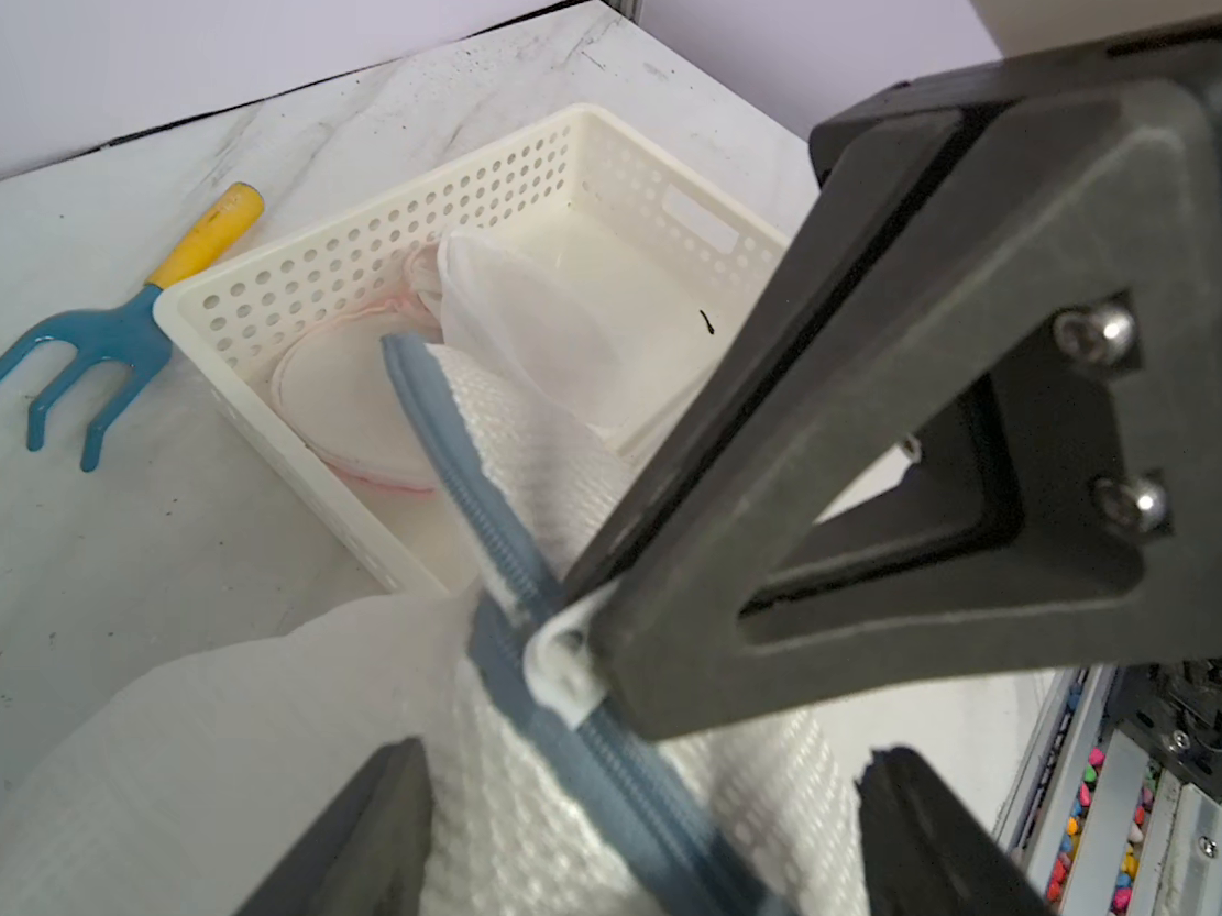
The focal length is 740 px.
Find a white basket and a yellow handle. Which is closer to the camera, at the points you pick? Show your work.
White basket: at (574, 191), depth ≈ 61.2 cm
Yellow handle: at (237, 209), depth ≈ 50.5 cm
Depths: 50.5 < 61.2
Closer to the camera: yellow handle
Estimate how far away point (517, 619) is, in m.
0.09
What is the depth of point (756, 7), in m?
0.82
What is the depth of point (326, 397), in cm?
42.2
